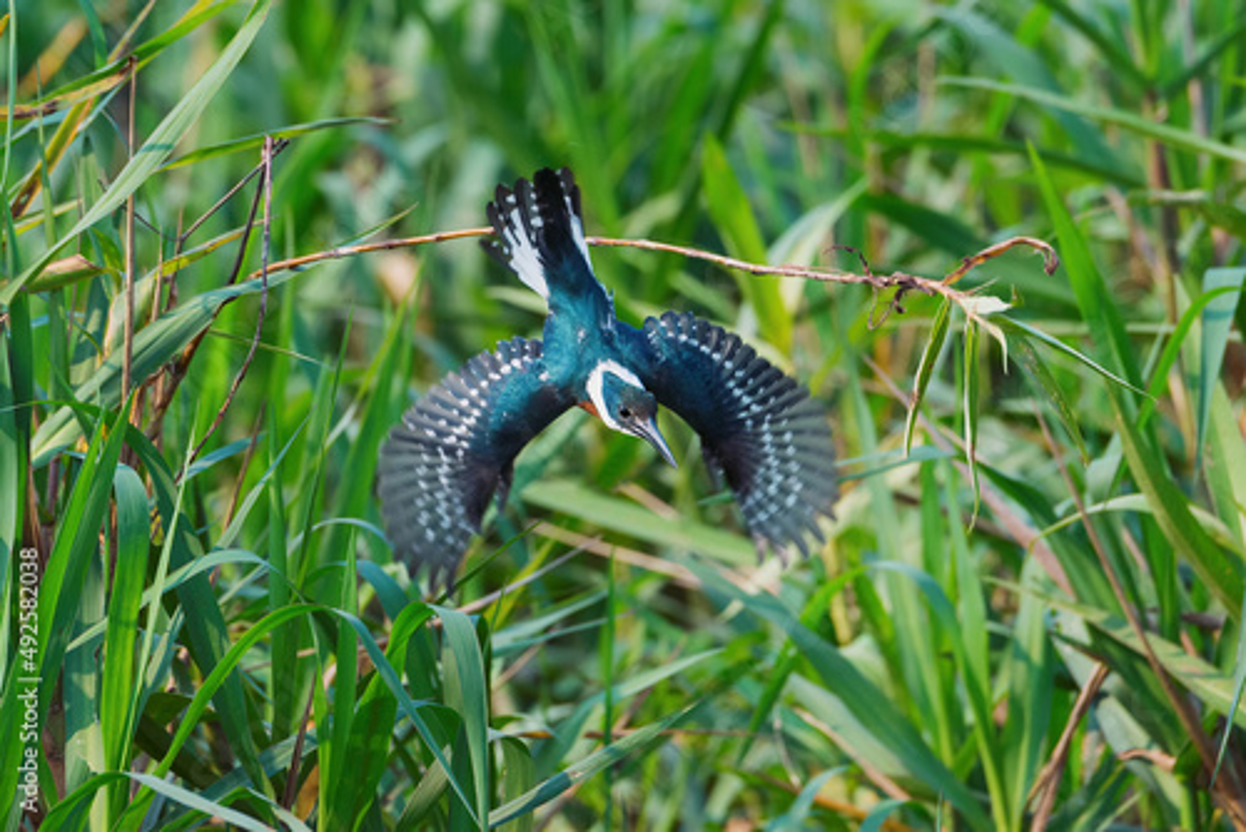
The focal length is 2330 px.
The real-world distance between the green grass blade @ (x=123, y=633) and the thin branch @ (x=728, y=265) is approximately 24.8 cm.
The green grass blade @ (x=123, y=633) lies at roughly 80.9 cm from the camera.
The distance from the camera to the thin branch @ (x=728, y=265) is 76.4 cm.
In this photo, of the surface at (x=380, y=711) and the surface at (x=1162, y=584), the more distant one is the surface at (x=1162, y=584).
